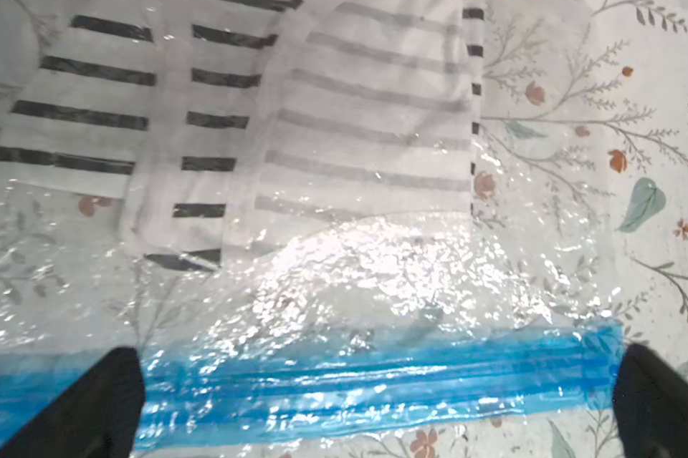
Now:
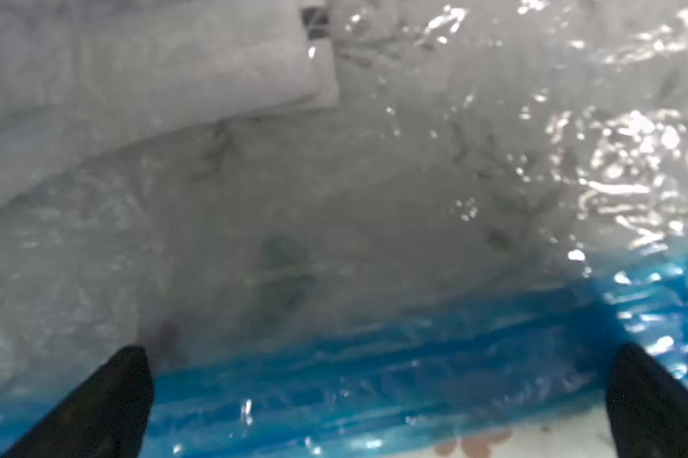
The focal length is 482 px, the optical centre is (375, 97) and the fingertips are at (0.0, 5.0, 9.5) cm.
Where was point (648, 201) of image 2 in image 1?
[570, 307]
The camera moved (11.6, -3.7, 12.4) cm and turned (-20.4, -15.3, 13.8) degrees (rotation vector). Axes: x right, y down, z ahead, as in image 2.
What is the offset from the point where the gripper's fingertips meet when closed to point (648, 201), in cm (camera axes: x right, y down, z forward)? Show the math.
Same point in image 1: (570, 307)
Lens distortion: small, but non-square pixels can throw off triangulation
Depth by eye ~ 9.2 cm
Right of the camera = (x - centre x) * depth / focal length = (648 - 375) * 9.2 / 482 = 5.2 cm
Down from the camera = (y - centre y) * depth / focal length = (201 - 97) * 9.2 / 482 = 2.0 cm
Offset = (right, down, depth) - fingertips = (5.2, 2.0, 9.2) - (0.0, 5.0, 9.5) = (5.2, -3.0, -0.3) cm
Would closing now pinch that exact spot? no
